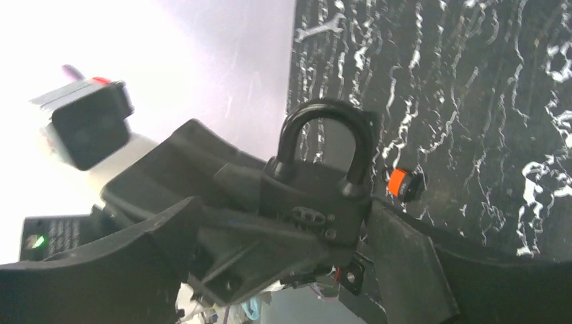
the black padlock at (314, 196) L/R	Right
